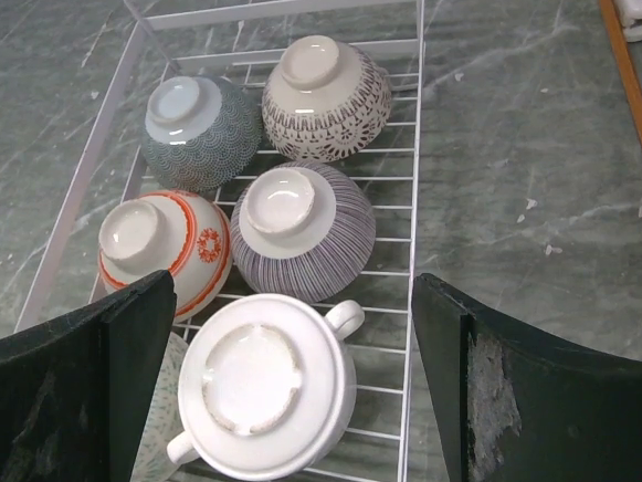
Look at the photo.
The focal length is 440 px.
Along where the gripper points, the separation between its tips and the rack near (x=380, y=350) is 5.8 centimeters.
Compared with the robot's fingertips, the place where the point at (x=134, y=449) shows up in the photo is lower.
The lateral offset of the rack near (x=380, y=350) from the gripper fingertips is 5.8 centimeters to the right.
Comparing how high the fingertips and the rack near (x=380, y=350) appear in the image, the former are higher.
